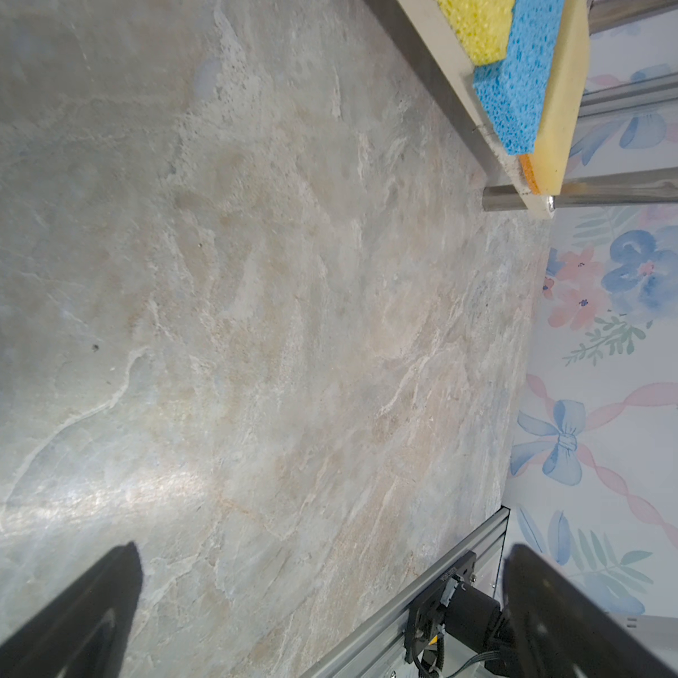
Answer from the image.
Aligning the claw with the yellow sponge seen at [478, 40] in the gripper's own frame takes 0.082 m to the right and 0.132 m up.
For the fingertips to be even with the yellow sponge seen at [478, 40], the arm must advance 0.173 m.
